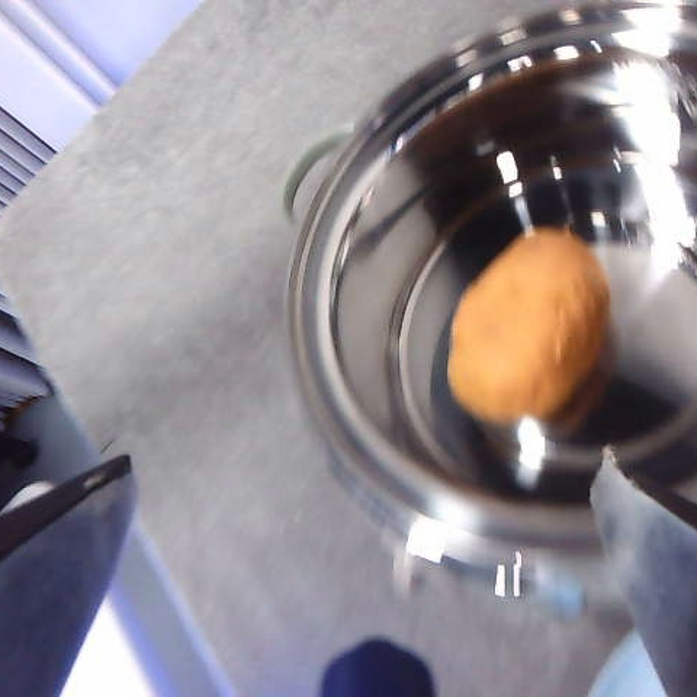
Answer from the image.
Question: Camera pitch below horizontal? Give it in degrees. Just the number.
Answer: 56

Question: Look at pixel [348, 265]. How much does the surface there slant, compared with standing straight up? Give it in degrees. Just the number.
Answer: 20

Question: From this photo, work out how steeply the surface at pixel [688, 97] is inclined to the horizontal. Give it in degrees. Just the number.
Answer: 78

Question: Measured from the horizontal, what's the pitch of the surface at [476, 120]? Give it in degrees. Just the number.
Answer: 75

